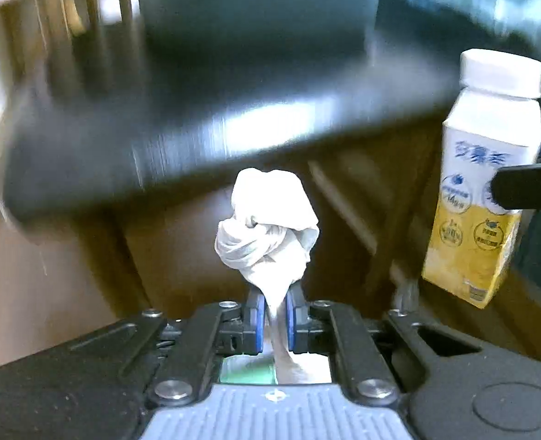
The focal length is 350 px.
Of the point at column 418, row 372 and the point at column 345, row 313, the shallower in depth is the point at column 418, row 372.
The picture puts the point at column 325, row 4 at a depth of 23.5 cm.
Of the point at column 395, row 254 and the point at column 54, row 359, the one farther from the camera is the point at column 395, row 254.
Of the point at column 381, row 285 and the point at column 341, row 220, the one with the larger depth is the point at column 341, row 220.
